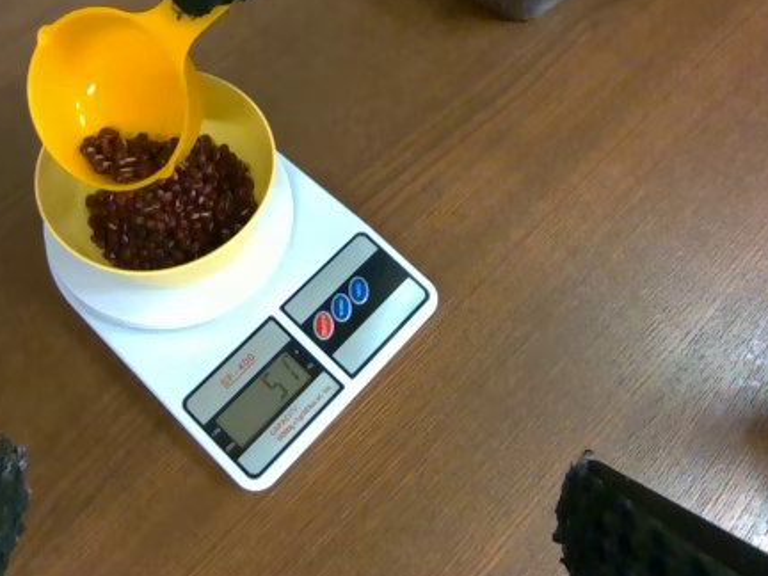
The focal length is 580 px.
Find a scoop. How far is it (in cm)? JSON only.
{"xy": [112, 73], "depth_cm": 21.6}
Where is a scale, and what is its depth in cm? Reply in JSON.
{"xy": [258, 345], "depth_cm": 31.3}
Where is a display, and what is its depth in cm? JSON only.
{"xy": [271, 390], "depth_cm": 30.6}
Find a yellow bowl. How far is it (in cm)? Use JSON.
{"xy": [235, 123], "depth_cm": 31.6}
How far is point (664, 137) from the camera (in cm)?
38.8
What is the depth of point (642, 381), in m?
0.32
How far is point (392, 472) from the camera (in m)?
0.31
